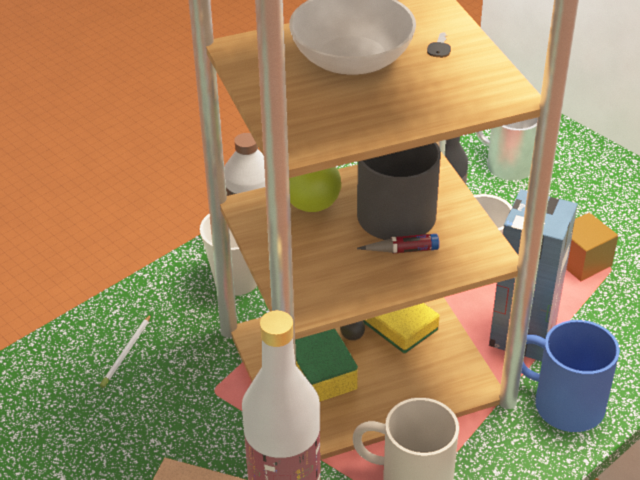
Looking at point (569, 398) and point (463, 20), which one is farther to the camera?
point (569, 398)

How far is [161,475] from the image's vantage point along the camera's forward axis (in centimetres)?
129.7

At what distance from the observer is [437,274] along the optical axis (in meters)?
1.245

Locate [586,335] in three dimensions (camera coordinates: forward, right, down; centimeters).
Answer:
(136.6, 30.9, 11.1)

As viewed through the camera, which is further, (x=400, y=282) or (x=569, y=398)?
(x=569, y=398)

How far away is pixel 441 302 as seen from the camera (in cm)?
150.9

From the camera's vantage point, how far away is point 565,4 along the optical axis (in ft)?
3.365

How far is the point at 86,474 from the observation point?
1327mm

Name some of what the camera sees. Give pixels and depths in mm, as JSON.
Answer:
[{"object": "key", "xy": [439, 47], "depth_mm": 1183}, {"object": "mug", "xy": [414, 434], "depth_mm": 1316}]

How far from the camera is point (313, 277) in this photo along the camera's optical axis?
1244 millimetres

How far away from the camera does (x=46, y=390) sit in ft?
4.657

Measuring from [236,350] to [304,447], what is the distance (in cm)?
32.6

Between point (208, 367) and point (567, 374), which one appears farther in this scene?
point (208, 367)

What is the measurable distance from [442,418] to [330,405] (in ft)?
0.520

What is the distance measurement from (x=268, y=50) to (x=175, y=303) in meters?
0.645

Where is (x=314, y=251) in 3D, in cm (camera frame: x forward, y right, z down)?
(127.4, -0.6, 1.2)

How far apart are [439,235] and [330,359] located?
209mm

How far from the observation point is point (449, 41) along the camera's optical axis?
47.10 inches
